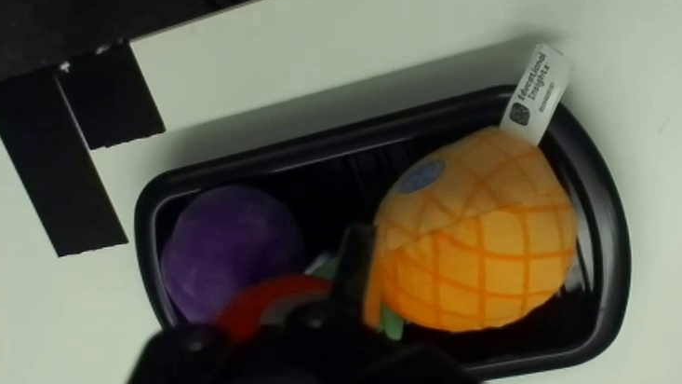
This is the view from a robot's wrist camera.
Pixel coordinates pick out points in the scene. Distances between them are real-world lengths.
**Question:** What's the length of the vector from pixel 595,47 to pixel 556,326? Roughly is fine.
**Answer:** 14 centimetres

**Question:** I'd like the distance from the camera to pixel 387,52. Roughly is fine.
**Answer:** 34 centimetres

**Question:** Would pixel 595,47 be more than 50 centimetres from the camera in this shot?
**Answer:** no

